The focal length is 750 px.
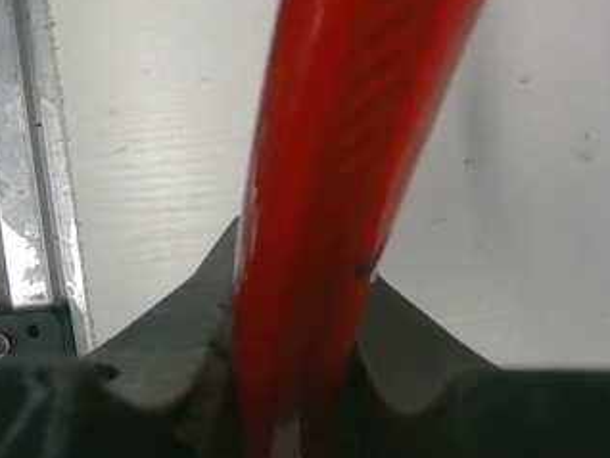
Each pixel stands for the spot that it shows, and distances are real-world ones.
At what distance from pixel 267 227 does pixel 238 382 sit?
0.088 ft

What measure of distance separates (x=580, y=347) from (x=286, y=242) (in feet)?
0.98

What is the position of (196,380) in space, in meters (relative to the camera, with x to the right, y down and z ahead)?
(-0.010, 0.014, 0.073)

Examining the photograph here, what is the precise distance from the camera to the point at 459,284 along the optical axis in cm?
33.8

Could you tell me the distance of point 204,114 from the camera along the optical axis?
1.124 ft

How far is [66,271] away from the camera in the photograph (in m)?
0.36

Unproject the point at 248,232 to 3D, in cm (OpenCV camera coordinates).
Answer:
(-0.5, 0.0, 7.1)

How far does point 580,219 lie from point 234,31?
0.575 ft

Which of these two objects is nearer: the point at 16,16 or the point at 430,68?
the point at 430,68

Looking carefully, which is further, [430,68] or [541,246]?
[541,246]

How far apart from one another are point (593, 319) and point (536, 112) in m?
0.09

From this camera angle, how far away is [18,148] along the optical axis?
1.178ft

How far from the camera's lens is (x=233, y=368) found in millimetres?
85

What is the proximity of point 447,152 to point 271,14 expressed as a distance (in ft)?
0.33

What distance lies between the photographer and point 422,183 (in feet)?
1.10

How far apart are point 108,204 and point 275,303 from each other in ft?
0.97

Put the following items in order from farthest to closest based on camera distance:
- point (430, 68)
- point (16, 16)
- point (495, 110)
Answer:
point (16, 16)
point (495, 110)
point (430, 68)

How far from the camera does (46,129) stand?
356 mm

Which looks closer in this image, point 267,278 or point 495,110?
point 267,278

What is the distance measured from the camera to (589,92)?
0.32 meters

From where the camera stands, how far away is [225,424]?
79mm

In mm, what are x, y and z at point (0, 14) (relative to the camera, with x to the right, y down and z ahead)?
(-148, -104, 352)

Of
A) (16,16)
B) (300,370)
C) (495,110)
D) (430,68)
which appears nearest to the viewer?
(430,68)
